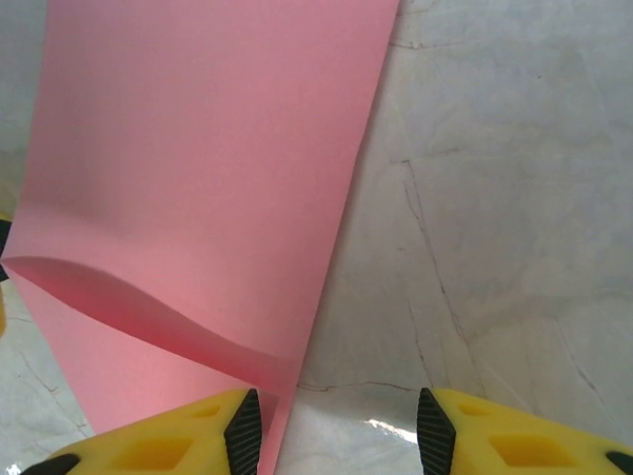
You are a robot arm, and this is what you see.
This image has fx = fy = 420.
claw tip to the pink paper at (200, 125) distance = 76mm
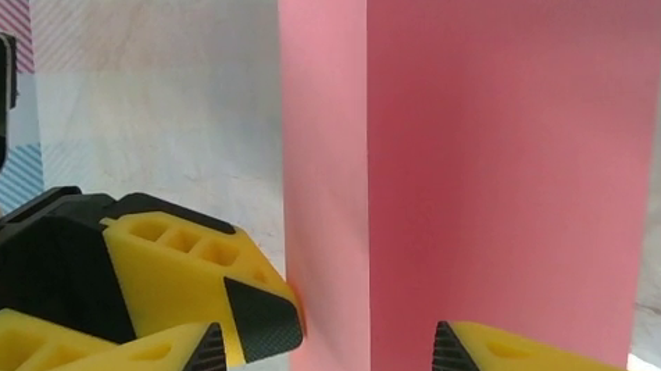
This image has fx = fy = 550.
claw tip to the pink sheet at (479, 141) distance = 84mm
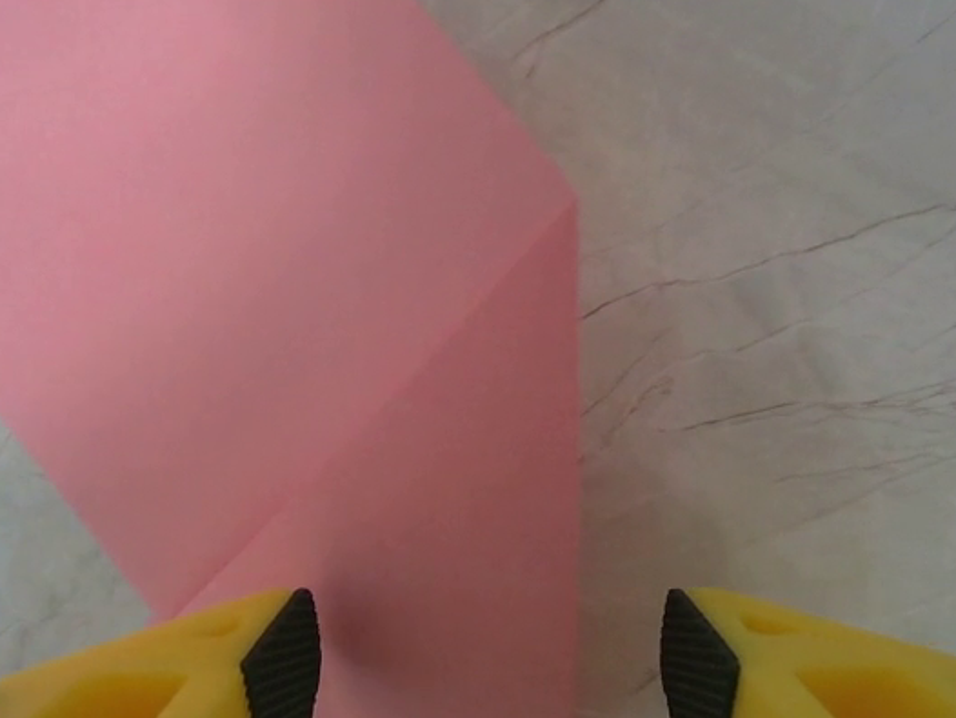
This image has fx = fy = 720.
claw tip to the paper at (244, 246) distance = 77mm
